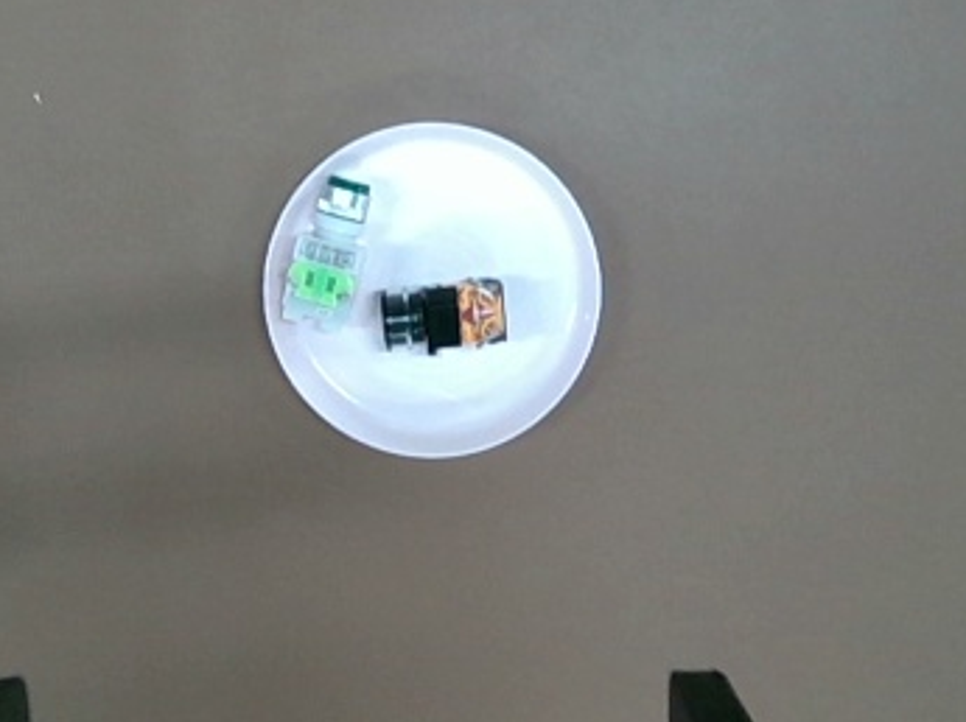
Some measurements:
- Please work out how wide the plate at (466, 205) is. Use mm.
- Something like 185mm.
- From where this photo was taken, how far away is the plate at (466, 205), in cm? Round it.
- Estimated at 60cm.
